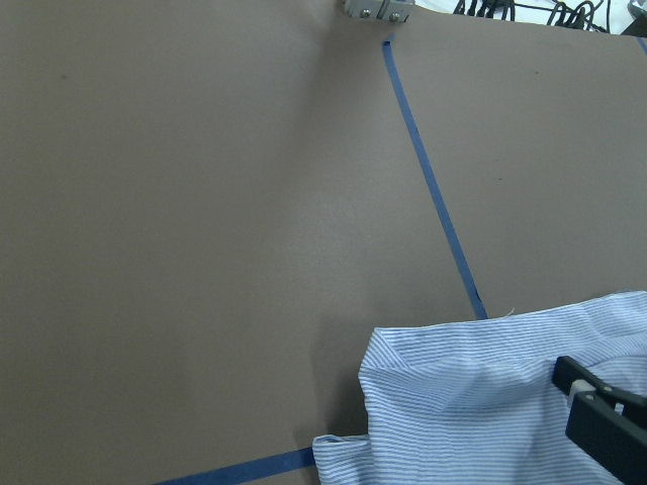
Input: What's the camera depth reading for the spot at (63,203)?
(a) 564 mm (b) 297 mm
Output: (b)
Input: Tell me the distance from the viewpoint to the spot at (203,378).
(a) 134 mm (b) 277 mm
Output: (b)
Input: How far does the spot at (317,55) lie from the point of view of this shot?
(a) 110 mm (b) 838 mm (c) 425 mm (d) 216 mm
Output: (c)
